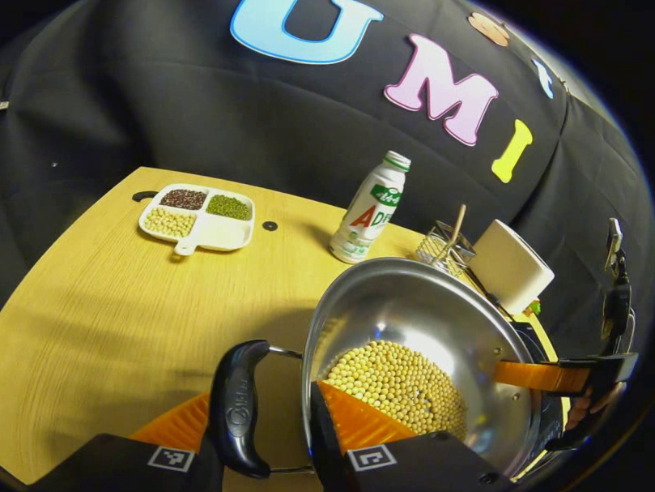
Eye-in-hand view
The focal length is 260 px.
Which is closest to the camera between the pot at <427, 348> and the black handle at <239, 406>? -> black handle
distance camera the table at <115, 321>
I need it in millimeters. -> 169
The pot at <427, 348> is how far from the table at <115, 321> (millimeters)? -> 327
Is it the case that the divided dish at <197, 217> lies farther from the camera than the spot at pixel <208, 185>? -> no
At what distance from the camera does the spot at pixel <458, 382> appear (millimeters)? -> 235
